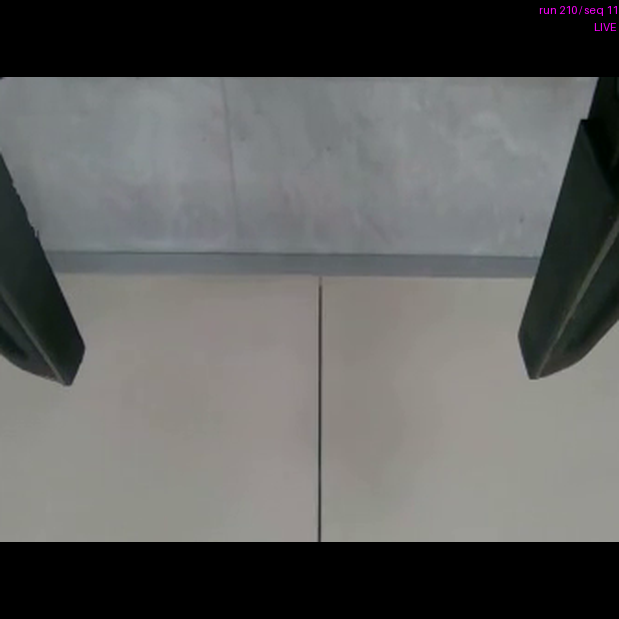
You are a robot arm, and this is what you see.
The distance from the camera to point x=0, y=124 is 79.3 centimeters.
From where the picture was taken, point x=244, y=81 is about 74.4 centimeters away.
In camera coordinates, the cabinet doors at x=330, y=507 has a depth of 57.5 centimeters.
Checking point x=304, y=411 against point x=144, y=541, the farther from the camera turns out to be point x=304, y=411.
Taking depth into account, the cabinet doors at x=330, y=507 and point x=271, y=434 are 10.6 centimeters apart.
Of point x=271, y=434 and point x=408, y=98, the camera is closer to point x=271, y=434.
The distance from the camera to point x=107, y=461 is 61.6 centimeters.
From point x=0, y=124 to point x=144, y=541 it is 56.6 centimeters.
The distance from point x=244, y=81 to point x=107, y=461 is 46.9 centimeters.
